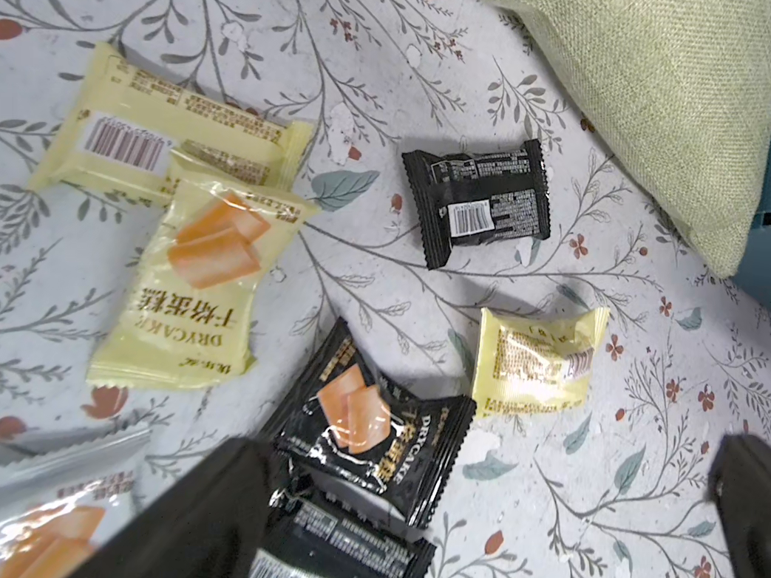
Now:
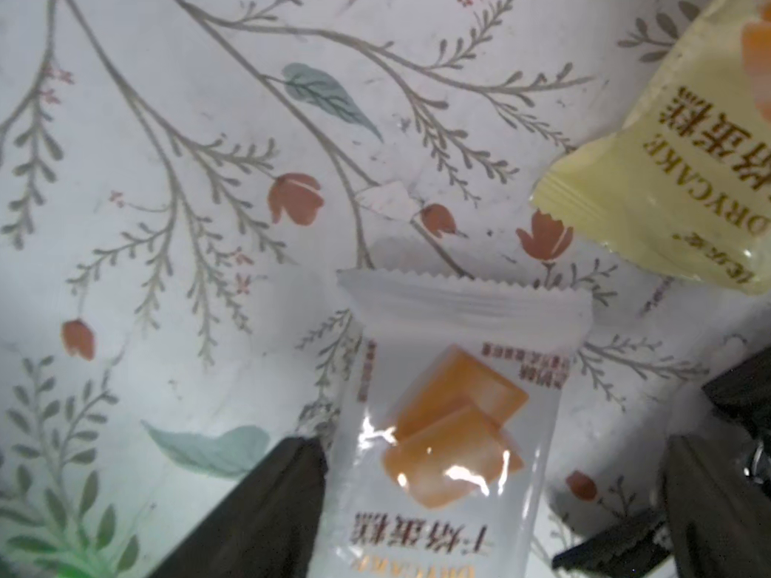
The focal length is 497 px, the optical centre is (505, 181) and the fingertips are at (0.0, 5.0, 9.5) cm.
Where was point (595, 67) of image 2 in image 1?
[113, 284]
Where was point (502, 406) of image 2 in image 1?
[85, 526]
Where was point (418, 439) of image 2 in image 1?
out of view
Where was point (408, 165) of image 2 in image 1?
out of view
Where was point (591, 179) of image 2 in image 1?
[122, 353]
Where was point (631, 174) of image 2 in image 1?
[142, 341]
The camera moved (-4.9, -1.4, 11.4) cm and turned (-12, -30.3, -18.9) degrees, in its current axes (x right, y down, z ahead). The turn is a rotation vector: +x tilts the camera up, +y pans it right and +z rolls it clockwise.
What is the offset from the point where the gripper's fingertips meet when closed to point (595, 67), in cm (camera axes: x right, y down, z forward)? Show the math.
In image 1: (113, 284)
Lens distortion: small
Corrected for the turn = (113, 284) rotated by (12, 30.3, 18.9) degrees = (439, 101)
Shift in x = 439 − 595 = -156 px
Pixels from centre = 439 − 505 = -66 px
Depth = (focal length × move right − pixels from centre × move ahead) / shift = (497 × (-4.9) − (-66) × 11.4) / (-156) = (-2435.3 − (-752.4)) / (-156) = -1682.9 / (-156) = 10.8 cm
Right of the camera ≈ 2.0 cm
Down from the camera ≈ -2.3 cm
From the fingertips = (right, down, depth) − fingertips = (2.0, -2.3, 10.8) − (0.0, 5.0, 9.5) = (2.0, -7.3, 1.3) cm
If I closed now, would that point be between the fingertips? no
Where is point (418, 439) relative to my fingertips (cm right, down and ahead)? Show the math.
In image 1: out of view, so can't triangulate
Estimated depth ≈ 10.1 cm
Right of the camera ≈ -1.7 cm
Down from the camera ≈ 4.9 cm
From the fingertips = (right, down, depth) − fingertips = (-1.7, 4.9, 10.1) − (0.0, 5.0, 9.5) = (-1.7, -0.1, 0.6) cm
If I closed now, would that point be between the fingertips? maybe
